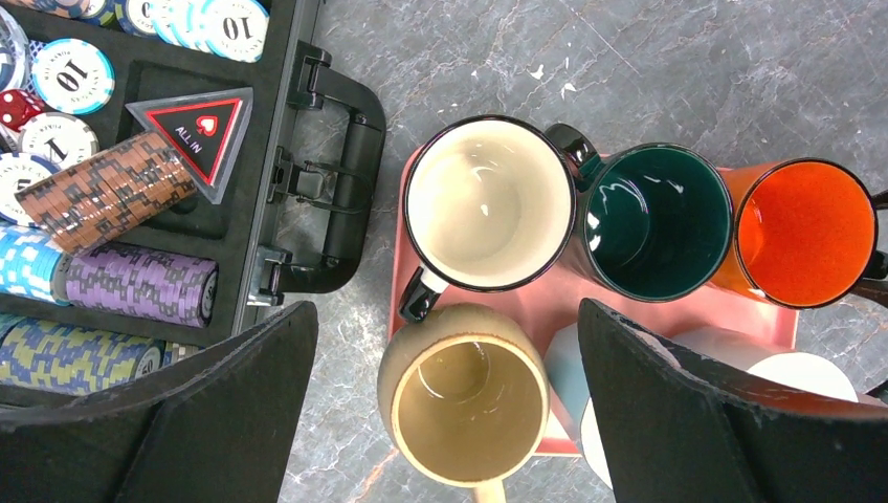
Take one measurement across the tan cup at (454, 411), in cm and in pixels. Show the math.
Actual size ≈ 9.5 cm
Opposite edges: (424, 473), (503, 315)
Apparent size = √((503 - 424)² + (473 - 315)²) = 177 px
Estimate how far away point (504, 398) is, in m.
0.287
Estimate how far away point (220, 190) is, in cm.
26.5
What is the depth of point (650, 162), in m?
0.266
